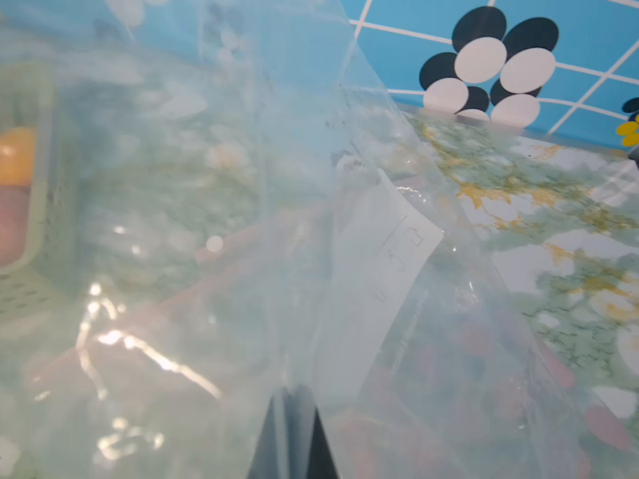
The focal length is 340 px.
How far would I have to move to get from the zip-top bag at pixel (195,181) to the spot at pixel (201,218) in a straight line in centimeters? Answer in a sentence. Measured point to point, the zip-top bag at pixel (195,181) and the spot at pixel (201,218) are 4.4 centimetres apart.
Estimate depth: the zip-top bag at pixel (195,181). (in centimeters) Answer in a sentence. Relative to the camera, the zip-top bag at pixel (195,181) sits at a depth of 34.5 centimetres.
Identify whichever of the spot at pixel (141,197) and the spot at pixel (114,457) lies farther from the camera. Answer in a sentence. Ranking the spot at pixel (141,197) and the spot at pixel (114,457) by depth, the farther comes out as the spot at pixel (141,197).
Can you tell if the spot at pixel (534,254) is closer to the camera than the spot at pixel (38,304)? Nope
